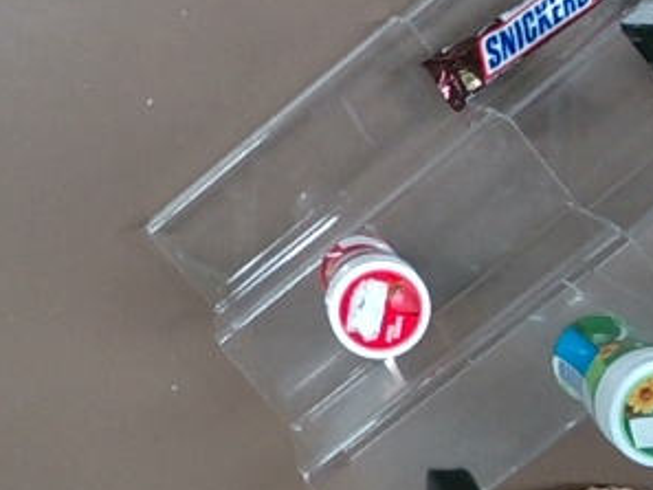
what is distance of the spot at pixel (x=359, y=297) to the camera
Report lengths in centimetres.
~41.8 centimetres.
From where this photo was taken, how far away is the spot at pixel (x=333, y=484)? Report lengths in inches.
~23.4 inches.
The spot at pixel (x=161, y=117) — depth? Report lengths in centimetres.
~59.3 centimetres.
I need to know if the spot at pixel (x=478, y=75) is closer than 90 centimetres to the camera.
Yes.
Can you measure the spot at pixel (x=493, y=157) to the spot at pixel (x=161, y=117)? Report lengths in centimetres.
~23.0 centimetres.
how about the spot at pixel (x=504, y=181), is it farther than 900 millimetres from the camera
No.
